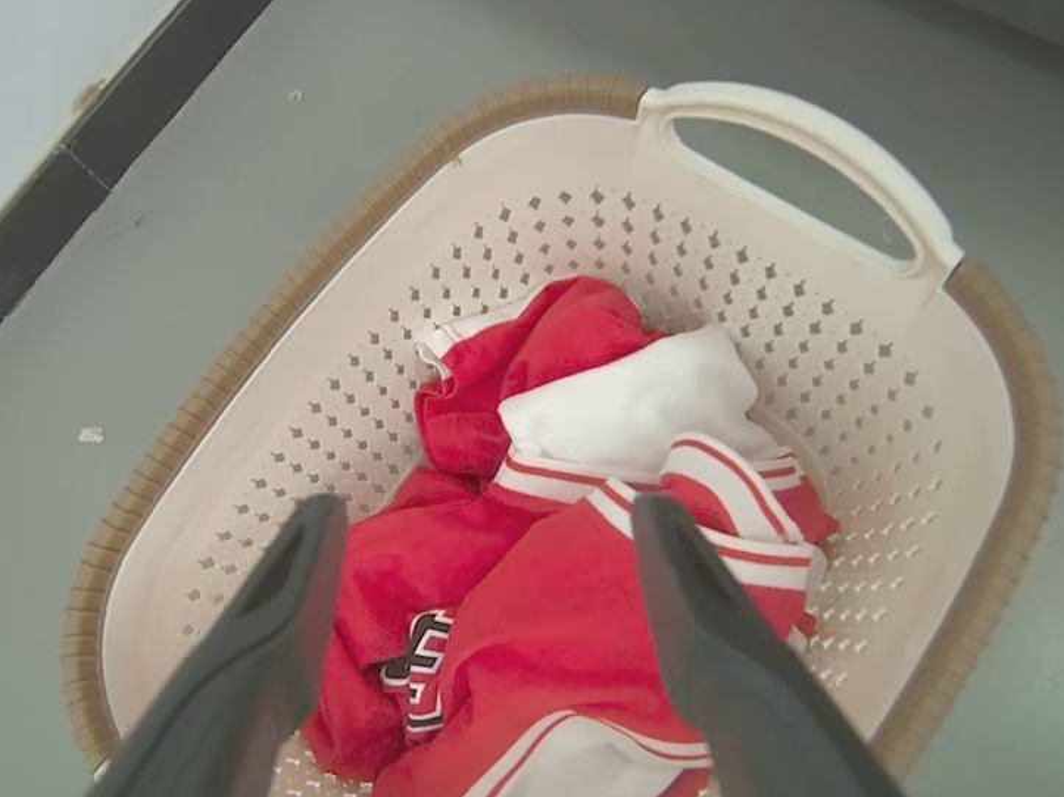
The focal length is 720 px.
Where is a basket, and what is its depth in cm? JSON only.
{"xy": [555, 188], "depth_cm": 29.2}
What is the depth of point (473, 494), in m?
0.321
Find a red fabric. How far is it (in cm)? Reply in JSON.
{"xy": [574, 333], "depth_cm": 30.5}
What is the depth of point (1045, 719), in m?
0.320
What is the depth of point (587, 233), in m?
0.314
